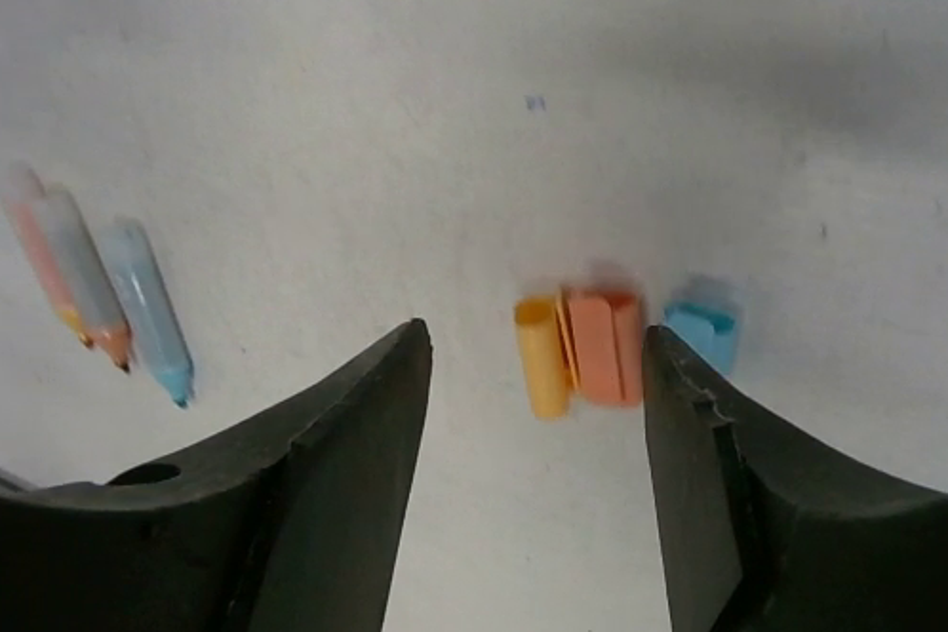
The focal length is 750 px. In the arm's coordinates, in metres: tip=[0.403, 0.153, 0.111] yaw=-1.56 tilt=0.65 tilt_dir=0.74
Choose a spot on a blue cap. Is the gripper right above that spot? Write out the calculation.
Blue cap: pixel (707, 326)
Spot straight below the gripper: (688, 201)
Gap right in the picture ≈ 0.013 m
Gap up in the picture ≈ -0.033 m
Picture right, in the arm's axes = (cos(yaw), sin(yaw)) = (cos(-1.56), sin(-1.56)) = (0.011, -1.000)
Picture up, in the arm's axes = (-sin(yaw), cos(yaw)) = (1.000, 0.011)
Move = gap right × picture right + gap up × picture up = 0.013 × (0.011, -1.000) + (-0.033) × (1.000, 0.011) = (-0.033, -0.013) m
Target = tip + move = (0.403, 0.153) + (-0.033, -0.013) = (0.370, 0.140) m
Length of the move = √((-0.033)² + (-0.013)²) = 0.035 m
Lined up (within 0.02 m)? 0.035 ≥ 0.02, so no
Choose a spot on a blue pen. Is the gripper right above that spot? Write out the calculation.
Blue pen: pixel (160, 349)
Spot straight below the gripper: (688, 201)
Gap right in the picture ≈ -0.271 m
Gap up in the picture ≈ -0.123 m
Picture right, in the arm's axes = (cos(yaw), sin(yaw)) = (cos(-1.56), sin(-1.56)) = (0.011, -1.000)
Picture up, in the arm's axes = (-sin(yaw), cos(yaw)) = (1.000, 0.011)
Move = gap right × picture right + gap up × picture up = -0.271 × (0.011, -1.000) + (-0.123) × (1.000, 0.011) = (-0.126, 0.270) m
Target = tip + move = (0.403, 0.153) + (-0.126, 0.270) = (0.277, 0.423) m
Length of the move = √((-0.126)² + 0.270²) = 0.298 m
Lined up (within 0.02 m)? 0.298 ≥ 0.02, so no
